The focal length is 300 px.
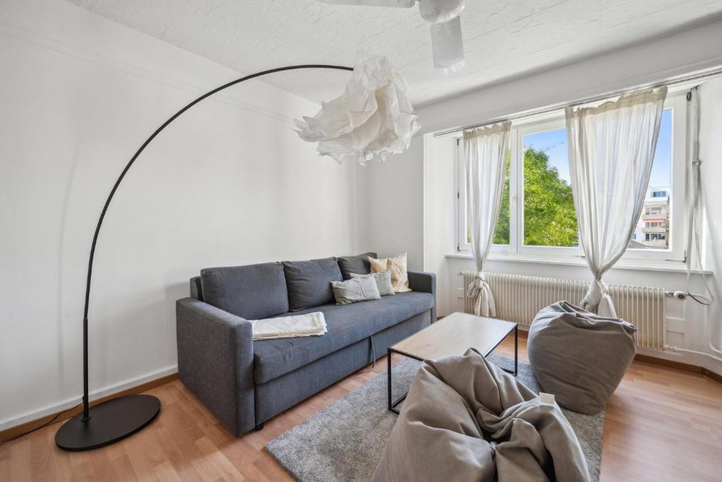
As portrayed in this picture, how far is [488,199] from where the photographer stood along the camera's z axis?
11.1 feet

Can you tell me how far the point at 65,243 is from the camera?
75.3 inches

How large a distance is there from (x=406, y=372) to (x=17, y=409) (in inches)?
97.3

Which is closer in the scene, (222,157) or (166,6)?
(166,6)

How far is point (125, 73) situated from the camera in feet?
6.95

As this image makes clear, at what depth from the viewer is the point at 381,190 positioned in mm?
3986

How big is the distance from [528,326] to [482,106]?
2.40 m

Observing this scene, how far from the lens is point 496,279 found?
338 centimetres

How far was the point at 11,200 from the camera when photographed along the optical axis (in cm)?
174

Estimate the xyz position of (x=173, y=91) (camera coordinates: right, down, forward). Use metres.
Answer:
(-1.47, -1.17, 2.36)

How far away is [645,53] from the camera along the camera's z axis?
238cm

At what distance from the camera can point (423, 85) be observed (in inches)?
121

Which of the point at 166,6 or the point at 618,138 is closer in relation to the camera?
the point at 166,6

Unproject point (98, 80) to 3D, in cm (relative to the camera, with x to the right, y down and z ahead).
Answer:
(-176, -108, 201)

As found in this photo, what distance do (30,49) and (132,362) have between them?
6.82ft

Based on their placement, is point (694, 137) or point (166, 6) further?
point (694, 137)

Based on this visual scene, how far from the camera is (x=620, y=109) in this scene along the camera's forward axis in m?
2.62

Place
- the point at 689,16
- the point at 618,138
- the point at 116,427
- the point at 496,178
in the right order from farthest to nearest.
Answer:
1. the point at 496,178
2. the point at 618,138
3. the point at 689,16
4. the point at 116,427

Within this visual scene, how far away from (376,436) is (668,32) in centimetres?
350

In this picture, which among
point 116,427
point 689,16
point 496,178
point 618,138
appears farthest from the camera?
point 496,178

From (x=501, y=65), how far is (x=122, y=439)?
3882mm

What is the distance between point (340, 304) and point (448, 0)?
2312mm

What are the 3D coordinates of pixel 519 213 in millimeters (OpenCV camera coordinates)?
(1815, -314, 3428)
